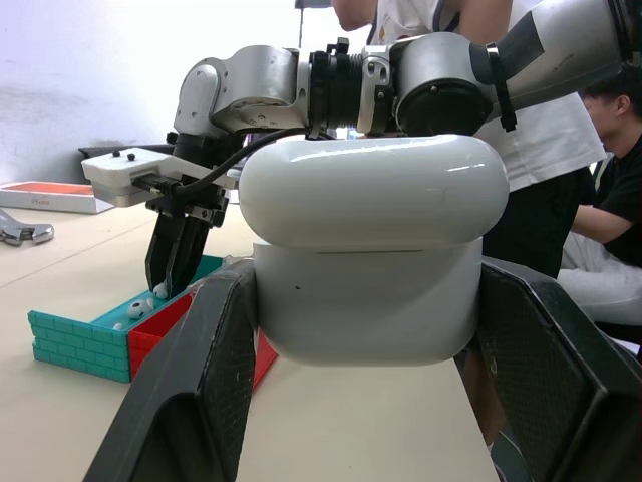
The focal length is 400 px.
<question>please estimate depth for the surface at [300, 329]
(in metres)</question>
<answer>0.089</answer>
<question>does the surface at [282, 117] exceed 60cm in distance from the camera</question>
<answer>no</answer>
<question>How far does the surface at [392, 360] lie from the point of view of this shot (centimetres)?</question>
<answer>8.9</answer>
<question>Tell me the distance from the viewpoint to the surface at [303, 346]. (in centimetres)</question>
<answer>9.0</answer>
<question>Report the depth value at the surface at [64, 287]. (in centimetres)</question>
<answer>36.7</answer>
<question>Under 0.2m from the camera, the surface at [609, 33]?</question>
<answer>no</answer>
